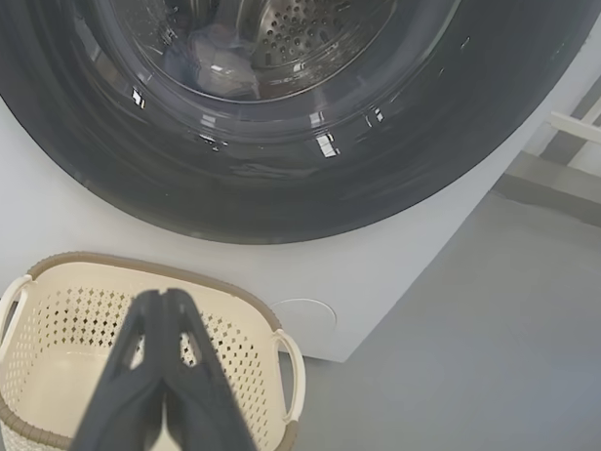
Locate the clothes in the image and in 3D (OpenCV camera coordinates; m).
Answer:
(221, 66), at (-0.067, -0.139, 0.412)

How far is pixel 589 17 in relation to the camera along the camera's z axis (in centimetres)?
38.2

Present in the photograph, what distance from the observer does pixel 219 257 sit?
1.703 feet

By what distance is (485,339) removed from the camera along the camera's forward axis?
0.888 m

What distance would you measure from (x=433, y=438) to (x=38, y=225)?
21.66 inches

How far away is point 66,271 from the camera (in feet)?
1.511

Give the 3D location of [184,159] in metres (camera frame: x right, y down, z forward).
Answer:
(-0.099, -0.057, 0.406)

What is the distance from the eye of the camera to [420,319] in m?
0.852

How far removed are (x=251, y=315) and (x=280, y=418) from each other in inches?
4.70

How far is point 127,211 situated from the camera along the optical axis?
42.2 cm

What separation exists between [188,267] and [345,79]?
254 mm

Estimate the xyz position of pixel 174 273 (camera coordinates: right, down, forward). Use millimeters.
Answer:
(-136, 55, 511)

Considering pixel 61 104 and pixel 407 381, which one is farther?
pixel 407 381

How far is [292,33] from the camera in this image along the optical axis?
41.0cm

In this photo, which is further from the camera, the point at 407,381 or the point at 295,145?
the point at 407,381

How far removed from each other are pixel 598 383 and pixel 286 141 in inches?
30.55

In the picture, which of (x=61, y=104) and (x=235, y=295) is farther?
(x=235, y=295)

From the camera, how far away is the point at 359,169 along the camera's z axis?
43.7cm
